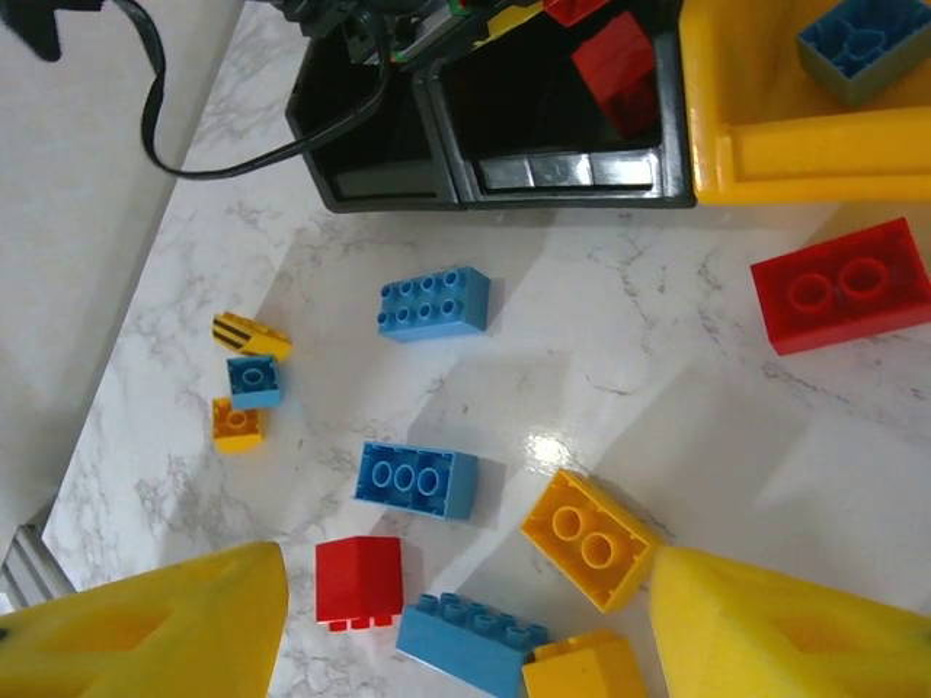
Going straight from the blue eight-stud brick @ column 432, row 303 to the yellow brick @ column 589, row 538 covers 150 mm.
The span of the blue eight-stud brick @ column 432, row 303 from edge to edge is 34 mm.
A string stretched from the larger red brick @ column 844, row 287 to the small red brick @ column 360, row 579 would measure 238 mm.
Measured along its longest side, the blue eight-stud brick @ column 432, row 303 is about 65 mm.
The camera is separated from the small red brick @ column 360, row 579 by 276 mm.
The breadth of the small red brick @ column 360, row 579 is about 43 mm.
